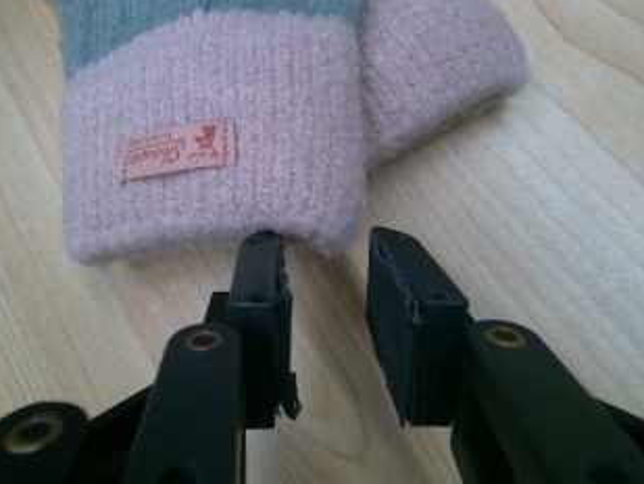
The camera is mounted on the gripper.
To grasp the small orange label, what opening width is needed? Answer in inches. Return JSON.
Answer: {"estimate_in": 0.5}
